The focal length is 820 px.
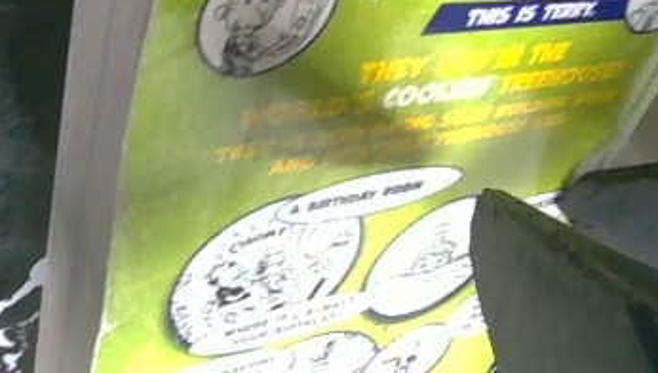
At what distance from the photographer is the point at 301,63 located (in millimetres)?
123

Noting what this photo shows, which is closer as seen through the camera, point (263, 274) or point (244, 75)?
point (244, 75)

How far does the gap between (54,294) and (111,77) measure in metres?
0.065

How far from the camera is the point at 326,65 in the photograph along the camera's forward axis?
126 mm

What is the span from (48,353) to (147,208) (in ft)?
0.209

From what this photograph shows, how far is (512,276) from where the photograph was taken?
13.3 cm

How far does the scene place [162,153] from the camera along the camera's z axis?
120 millimetres

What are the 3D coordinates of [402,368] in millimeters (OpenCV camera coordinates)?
(18, 46, 219)

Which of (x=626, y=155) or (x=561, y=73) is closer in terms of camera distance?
(x=561, y=73)

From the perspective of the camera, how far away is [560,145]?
0.601 ft

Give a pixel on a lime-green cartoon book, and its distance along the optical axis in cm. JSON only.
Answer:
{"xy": [341, 195], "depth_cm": 15.3}

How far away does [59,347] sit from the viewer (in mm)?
164

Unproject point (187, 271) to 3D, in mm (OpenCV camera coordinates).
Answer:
(-25, 15, 144)

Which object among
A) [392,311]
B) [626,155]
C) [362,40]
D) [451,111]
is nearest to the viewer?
[362,40]

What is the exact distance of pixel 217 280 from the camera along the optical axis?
151 mm

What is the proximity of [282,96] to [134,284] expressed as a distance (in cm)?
4.2

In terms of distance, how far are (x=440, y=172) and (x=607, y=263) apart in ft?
0.195

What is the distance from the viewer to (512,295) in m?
0.133
